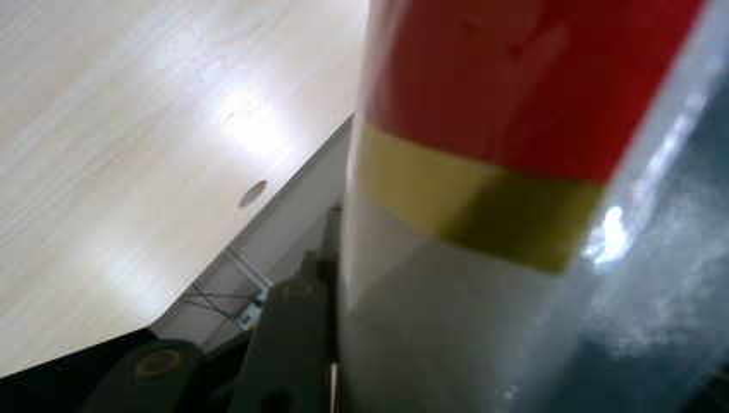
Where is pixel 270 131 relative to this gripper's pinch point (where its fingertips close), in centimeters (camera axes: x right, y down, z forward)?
(-12.0, -9.6, 33.7)

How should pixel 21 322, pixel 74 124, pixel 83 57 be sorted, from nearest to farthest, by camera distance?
pixel 83 57
pixel 74 124
pixel 21 322

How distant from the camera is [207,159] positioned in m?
0.379

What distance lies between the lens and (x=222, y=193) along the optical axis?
48.0cm

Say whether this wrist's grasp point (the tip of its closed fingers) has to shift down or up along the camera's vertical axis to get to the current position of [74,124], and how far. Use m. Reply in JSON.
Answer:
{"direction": "up", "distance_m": 0.055}

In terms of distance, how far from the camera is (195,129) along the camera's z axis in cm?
32.1

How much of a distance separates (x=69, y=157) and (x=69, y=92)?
0.055m

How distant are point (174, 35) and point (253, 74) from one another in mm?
102

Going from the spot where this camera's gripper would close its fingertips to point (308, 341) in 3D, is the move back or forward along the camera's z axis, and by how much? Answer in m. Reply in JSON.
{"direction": "back", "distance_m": 0.047}

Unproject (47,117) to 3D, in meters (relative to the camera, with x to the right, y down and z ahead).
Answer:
(-0.172, -0.048, 0.202)

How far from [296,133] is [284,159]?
0.058m

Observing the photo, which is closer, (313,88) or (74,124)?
(74,124)

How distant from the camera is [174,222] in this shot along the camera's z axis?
435 mm

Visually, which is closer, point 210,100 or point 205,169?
point 210,100

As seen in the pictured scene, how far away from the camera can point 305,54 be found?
0.367m

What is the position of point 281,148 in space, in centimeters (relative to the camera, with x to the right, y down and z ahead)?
(-11.3, -7.9, 51.4)

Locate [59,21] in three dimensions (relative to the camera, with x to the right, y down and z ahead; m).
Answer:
(-0.138, -0.084, 0.169)

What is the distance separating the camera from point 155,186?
0.345m

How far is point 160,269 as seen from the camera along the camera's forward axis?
515 mm

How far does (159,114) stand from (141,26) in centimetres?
7.8

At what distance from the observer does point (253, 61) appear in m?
0.308

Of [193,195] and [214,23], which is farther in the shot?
[193,195]

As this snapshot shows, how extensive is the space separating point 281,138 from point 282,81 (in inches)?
4.73

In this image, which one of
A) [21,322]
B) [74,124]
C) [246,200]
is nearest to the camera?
[74,124]

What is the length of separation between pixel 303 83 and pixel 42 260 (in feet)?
0.942

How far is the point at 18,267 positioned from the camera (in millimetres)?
284

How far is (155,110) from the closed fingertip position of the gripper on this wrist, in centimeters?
23.1
